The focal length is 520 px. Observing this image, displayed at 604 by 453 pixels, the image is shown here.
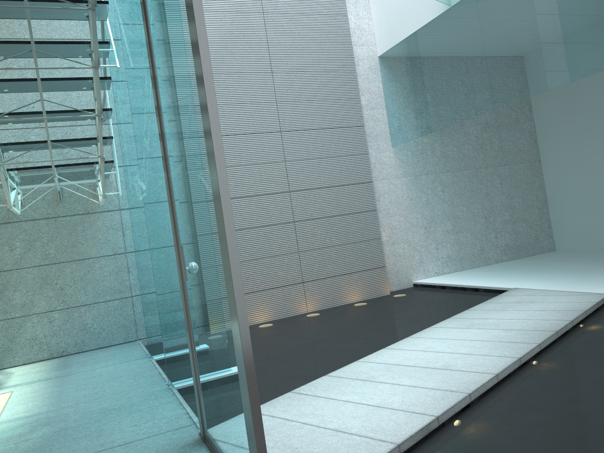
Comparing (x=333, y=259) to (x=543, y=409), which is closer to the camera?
(x=543, y=409)

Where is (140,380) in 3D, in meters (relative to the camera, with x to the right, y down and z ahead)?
(-1.02, 1.09, 3.30)

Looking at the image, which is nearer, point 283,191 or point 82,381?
point 82,381

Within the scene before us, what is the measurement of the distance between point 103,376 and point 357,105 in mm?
3700

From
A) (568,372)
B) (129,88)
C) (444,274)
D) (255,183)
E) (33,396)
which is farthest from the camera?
(444,274)

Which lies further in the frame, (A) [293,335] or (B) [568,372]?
(A) [293,335]

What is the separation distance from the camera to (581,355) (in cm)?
269

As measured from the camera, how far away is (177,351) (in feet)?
8.49

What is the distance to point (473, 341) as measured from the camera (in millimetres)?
3041

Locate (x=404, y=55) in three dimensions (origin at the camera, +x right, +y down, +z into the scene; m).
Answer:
(1.11, -1.65, 5.66)

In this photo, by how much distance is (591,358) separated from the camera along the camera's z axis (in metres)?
2.62

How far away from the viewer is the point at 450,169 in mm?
6381

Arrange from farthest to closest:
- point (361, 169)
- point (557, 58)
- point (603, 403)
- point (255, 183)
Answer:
1. point (361, 169)
2. point (255, 183)
3. point (557, 58)
4. point (603, 403)

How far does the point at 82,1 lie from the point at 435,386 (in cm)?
274

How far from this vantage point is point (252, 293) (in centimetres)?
507

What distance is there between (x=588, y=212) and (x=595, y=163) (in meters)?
0.60

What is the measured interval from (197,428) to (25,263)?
2.96 meters

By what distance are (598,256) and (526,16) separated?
3066 mm

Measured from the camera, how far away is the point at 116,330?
4724 millimetres

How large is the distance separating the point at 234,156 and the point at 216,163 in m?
3.74

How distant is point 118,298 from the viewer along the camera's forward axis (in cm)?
477

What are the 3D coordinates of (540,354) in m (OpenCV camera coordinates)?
(1.28, 0.79, 2.81)

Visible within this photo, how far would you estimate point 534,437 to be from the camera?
1.87m
